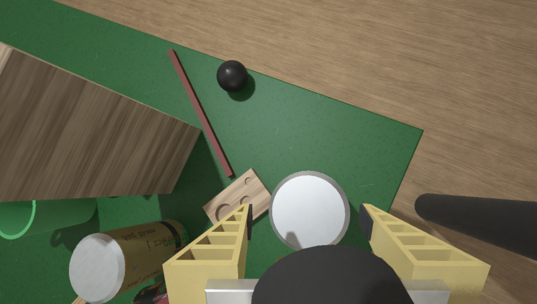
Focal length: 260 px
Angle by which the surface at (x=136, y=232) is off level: 90 deg
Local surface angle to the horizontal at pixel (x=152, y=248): 90 deg
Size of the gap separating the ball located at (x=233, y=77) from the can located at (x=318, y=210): 5.7 inches
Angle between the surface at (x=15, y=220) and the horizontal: 86 deg
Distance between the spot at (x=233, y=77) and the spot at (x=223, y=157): 4.2 inches
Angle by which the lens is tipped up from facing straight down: 16 deg
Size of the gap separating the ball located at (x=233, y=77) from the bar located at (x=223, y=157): 1.7 inches
